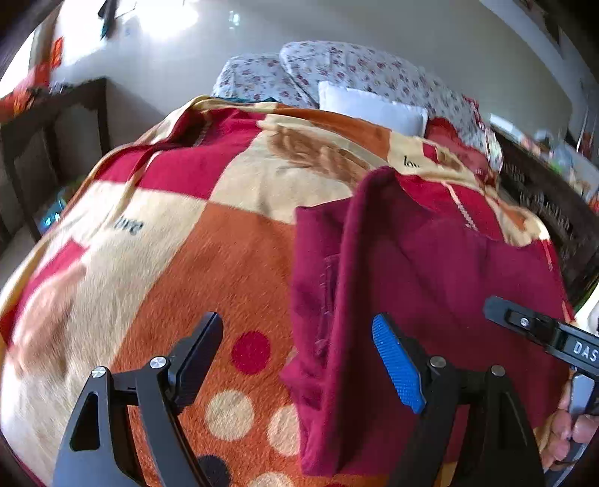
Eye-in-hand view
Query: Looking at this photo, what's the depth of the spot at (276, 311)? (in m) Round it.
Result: From the viewpoint of this photo, the spot at (276, 311) is 0.17 m away.
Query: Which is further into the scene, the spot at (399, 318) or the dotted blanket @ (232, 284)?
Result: Comparing the dotted blanket @ (232, 284) and the spot at (399, 318), the more distant object is the dotted blanket @ (232, 284).
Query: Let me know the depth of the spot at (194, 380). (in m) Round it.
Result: The camera's distance to the spot at (194, 380) comes out to 0.07 m.
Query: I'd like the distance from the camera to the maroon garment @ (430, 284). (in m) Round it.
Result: Looking through the camera, the maroon garment @ (430, 284) is about 0.17 m away.
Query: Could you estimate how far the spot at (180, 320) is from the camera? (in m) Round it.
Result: Relative to the camera, the spot at (180, 320) sits at a depth of 0.15 m.
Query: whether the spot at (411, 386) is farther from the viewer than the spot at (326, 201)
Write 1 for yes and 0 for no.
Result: 0
